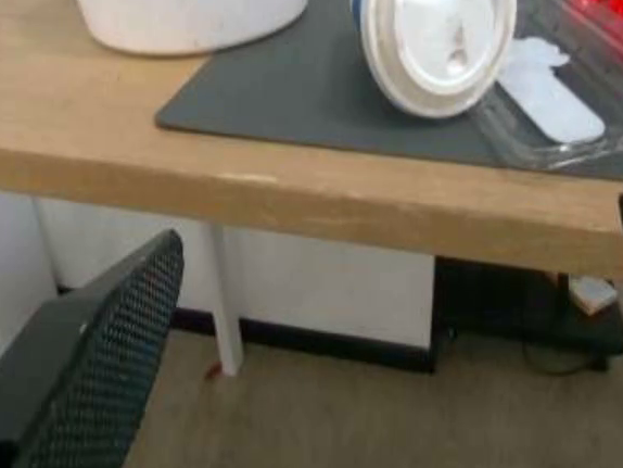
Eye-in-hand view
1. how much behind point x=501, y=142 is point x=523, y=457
731 mm
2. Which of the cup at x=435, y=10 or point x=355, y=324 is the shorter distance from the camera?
The cup at x=435, y=10
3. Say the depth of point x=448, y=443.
1032 mm
